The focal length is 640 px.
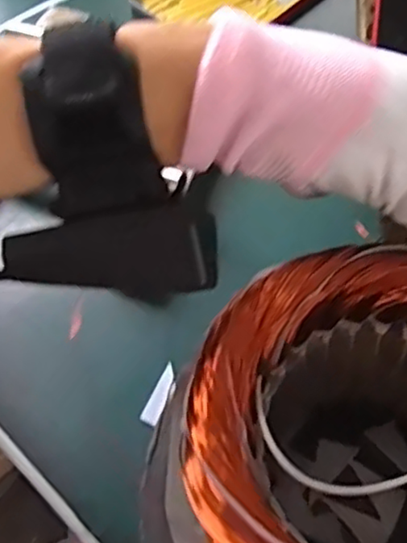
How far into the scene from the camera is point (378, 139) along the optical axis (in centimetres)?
19.7

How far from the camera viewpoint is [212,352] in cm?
23.0

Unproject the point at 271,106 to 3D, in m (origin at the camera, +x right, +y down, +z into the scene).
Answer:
(0.021, -0.052, 0.196)

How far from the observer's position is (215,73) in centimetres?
19.2

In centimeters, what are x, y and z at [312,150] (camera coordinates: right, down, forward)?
(3.6, -4.0, 20.4)

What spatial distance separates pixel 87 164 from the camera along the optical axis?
20.8cm

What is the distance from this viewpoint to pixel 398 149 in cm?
19.8

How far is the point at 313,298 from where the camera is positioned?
0.237 m

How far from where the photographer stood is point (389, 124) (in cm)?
19.6

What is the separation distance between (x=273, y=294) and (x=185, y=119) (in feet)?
0.232

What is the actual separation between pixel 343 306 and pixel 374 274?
0.019 meters

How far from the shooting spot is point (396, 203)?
209 mm

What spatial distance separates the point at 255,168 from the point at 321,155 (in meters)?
0.028

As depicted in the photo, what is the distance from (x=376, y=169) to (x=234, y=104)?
51 mm

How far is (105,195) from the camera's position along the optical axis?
8.54 inches

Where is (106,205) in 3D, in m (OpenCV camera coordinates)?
(-0.033, -0.023, 0.219)
